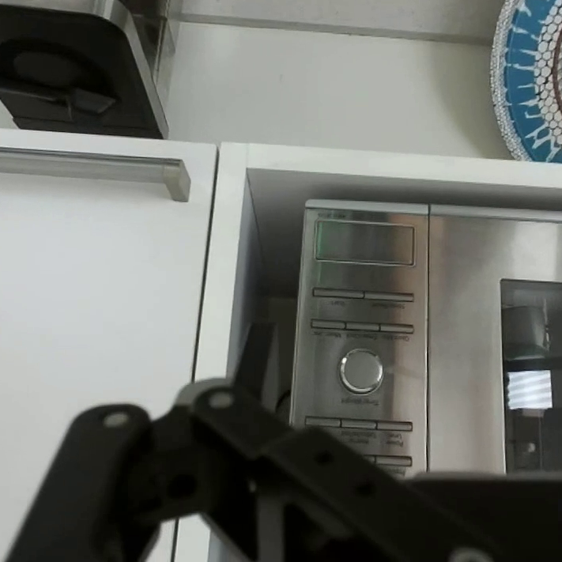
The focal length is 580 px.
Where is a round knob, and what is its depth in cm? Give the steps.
Location: (361, 371)
Opposite edges: (361, 348), (361, 394)
Apparent size = 394 − 348 = 46 px
True size ≈ 2.8 cm
Distance from the camera = focal length × true size / apparent size = 580 × 2.8 / 46 = 35.3 cm
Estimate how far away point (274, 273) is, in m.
0.54
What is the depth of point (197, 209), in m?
0.39
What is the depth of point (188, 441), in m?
0.11
